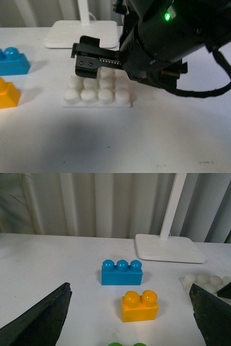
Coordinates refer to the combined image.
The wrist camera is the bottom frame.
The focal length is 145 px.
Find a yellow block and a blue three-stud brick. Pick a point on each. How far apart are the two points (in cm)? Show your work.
Yellow block: pixel (139, 306), depth ≈ 25.5 cm
Blue three-stud brick: pixel (121, 273), depth ≈ 33.3 cm
Gap across the image ≈ 6.0 cm
Depth gap = 33.3 - 25.5 = 7.8 cm
Distance = √(gap across the image² + depth gap²) = √(6.0² + 7.8²) = 9.8 cm
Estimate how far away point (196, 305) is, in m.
0.092
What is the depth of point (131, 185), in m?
0.551
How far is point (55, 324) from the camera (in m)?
0.080
